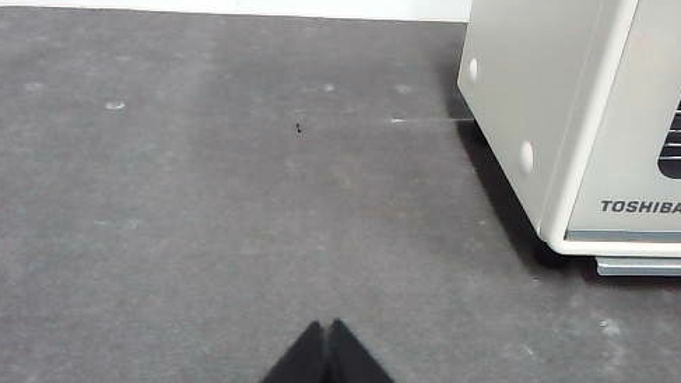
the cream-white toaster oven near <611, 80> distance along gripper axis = 16 centimetres
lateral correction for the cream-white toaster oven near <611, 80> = right by 12 centimetres
